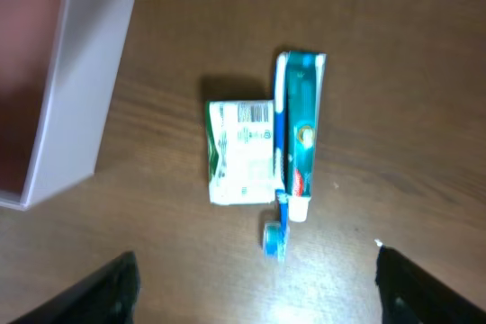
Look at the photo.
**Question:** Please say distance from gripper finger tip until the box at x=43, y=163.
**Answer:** I'd put it at 15.0 cm.

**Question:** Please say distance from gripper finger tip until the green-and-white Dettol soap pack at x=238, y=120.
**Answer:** I'd put it at 15.4 cm.

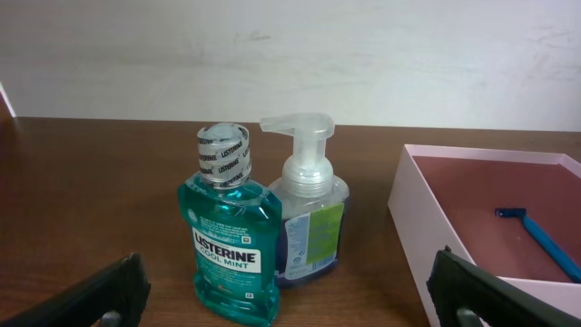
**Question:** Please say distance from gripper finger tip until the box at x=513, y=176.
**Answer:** I'd put it at 38.1 cm.

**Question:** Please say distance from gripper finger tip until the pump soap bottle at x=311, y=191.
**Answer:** I'd put it at 13.7 cm.

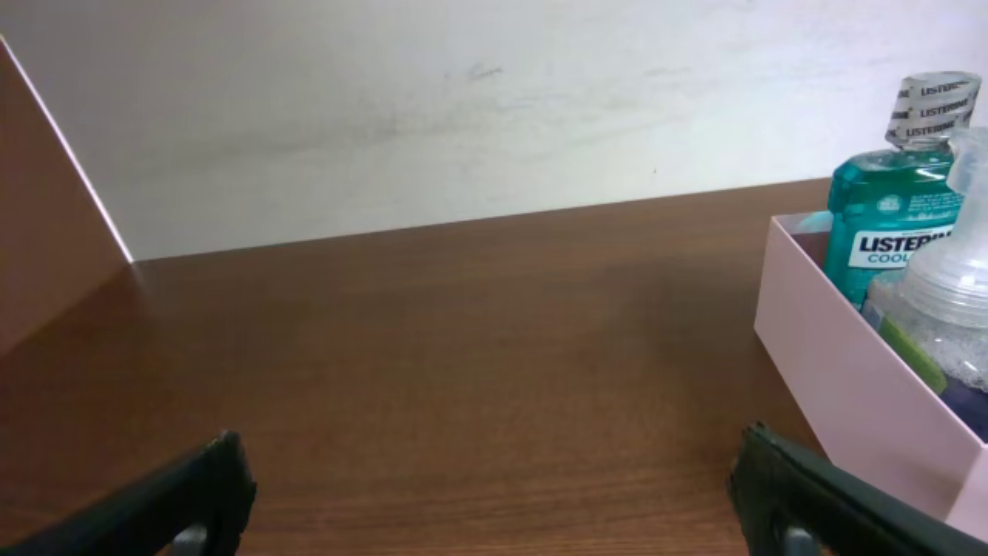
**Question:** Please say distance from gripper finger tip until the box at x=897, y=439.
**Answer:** I'd put it at 21.5 cm.

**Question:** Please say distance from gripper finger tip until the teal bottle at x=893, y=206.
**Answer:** I'd put it at 29.8 cm.

